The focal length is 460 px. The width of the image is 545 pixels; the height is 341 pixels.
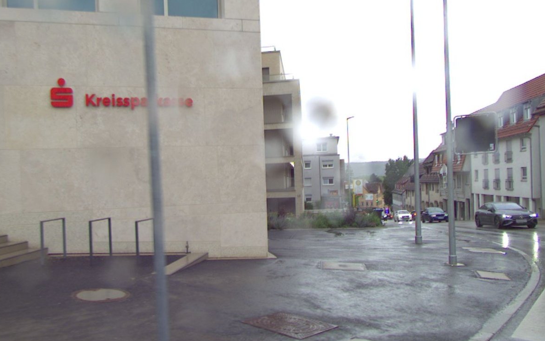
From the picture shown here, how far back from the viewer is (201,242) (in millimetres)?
10073

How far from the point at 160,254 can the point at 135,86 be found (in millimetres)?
3505

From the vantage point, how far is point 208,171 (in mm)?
10170

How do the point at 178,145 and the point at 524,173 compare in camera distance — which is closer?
the point at 178,145

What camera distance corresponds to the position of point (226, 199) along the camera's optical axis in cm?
1031

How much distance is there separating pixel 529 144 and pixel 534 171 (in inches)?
103

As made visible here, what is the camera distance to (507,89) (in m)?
60.1

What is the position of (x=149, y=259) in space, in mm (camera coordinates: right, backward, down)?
(-2438, -8785, 1691)

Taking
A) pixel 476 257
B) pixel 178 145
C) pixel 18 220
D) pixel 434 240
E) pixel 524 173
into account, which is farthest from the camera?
pixel 524 173

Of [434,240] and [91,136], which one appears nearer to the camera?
[91,136]

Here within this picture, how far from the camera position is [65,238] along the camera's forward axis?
866cm

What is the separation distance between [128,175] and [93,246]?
5.27 feet

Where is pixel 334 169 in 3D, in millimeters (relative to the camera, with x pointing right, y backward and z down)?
(10127, -78219, -142)

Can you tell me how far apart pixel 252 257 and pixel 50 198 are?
451cm

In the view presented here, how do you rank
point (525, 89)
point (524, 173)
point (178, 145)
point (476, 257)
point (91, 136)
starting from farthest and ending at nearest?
point (525, 89)
point (524, 173)
point (476, 257)
point (178, 145)
point (91, 136)

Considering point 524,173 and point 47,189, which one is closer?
point 47,189

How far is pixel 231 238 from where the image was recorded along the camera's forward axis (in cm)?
1032

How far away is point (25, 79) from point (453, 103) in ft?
30.0

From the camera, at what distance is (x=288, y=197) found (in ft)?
140

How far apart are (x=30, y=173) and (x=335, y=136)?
71621mm

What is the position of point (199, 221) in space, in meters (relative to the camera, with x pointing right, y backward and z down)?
(-1.65, -10.08, 1.10)

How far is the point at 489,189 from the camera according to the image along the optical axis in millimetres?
55584

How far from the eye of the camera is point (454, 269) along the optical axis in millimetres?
9511
